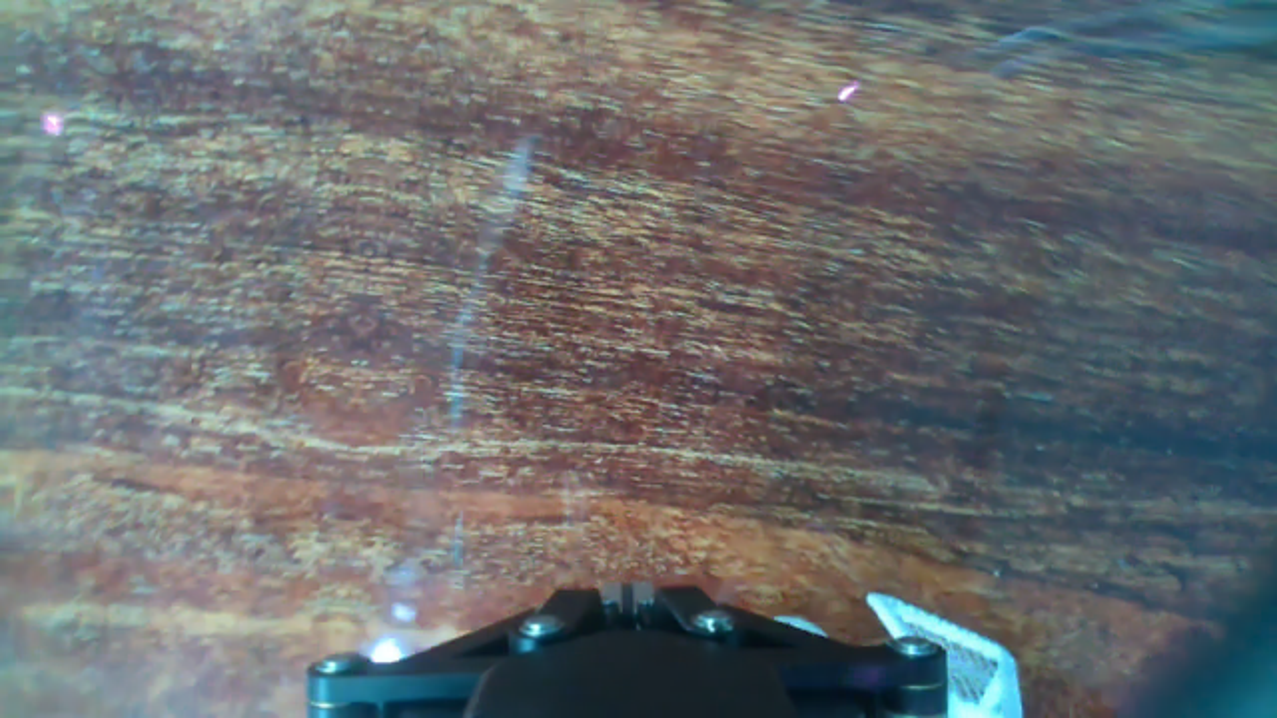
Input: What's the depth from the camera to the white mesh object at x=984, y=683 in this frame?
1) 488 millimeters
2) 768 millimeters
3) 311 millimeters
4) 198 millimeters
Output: 3)
